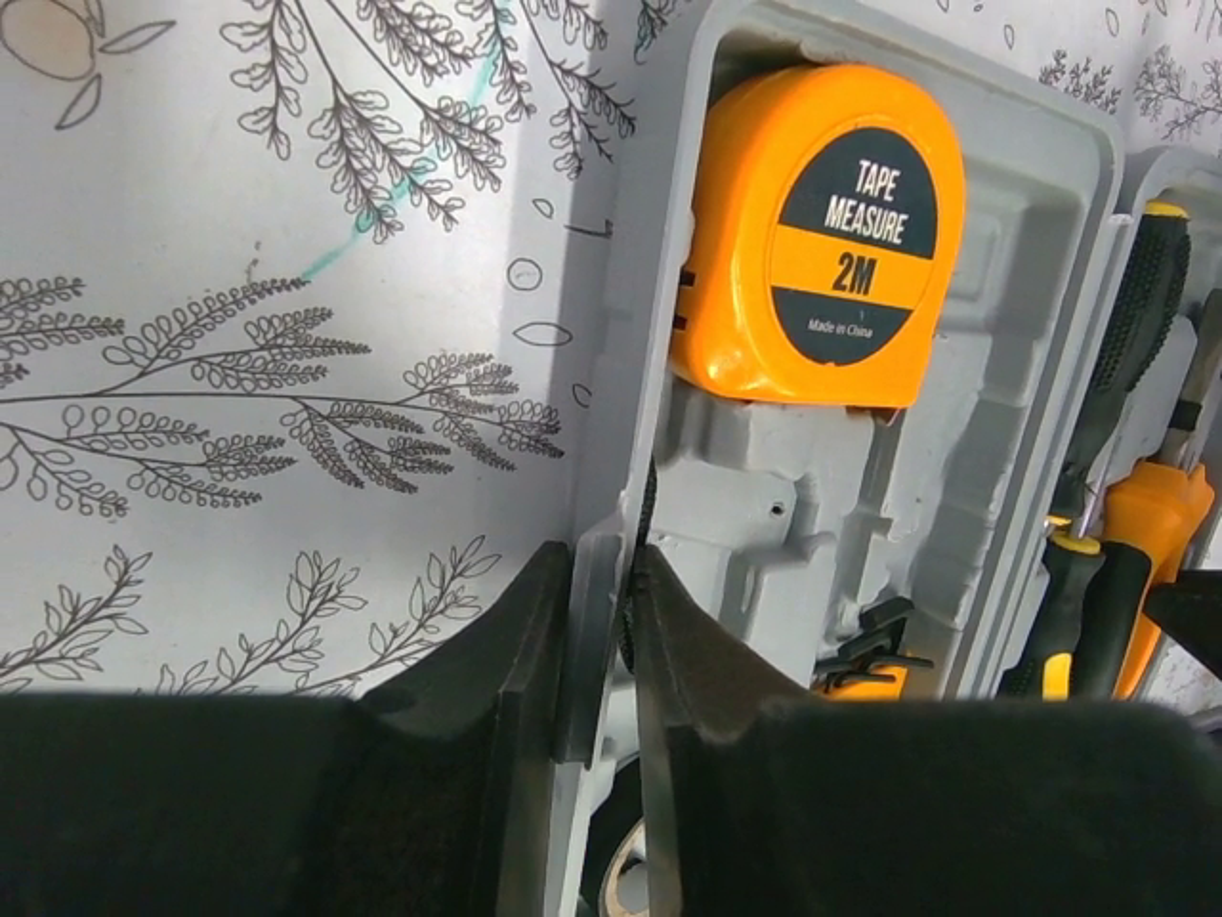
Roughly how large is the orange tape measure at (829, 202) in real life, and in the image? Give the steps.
Real span ≈ 5.5 cm
Opposite edges: (797, 403), (852, 65)
Span in pixels = √((852 − 797)² + (403 − 65)²) = 342 px
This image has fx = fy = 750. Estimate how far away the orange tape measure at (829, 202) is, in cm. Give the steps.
Distance from the camera = focal length × real span / span in pixels = 750 × 5.5 / 342 = 12.1 cm
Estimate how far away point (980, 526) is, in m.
0.19
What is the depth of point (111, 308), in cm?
10.1
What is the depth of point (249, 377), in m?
0.11
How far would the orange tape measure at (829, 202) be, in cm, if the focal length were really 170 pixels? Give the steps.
Distance from the camera = focal length × real span / span in pixels = 170 × 5.5 / 342 = 2.7 cm
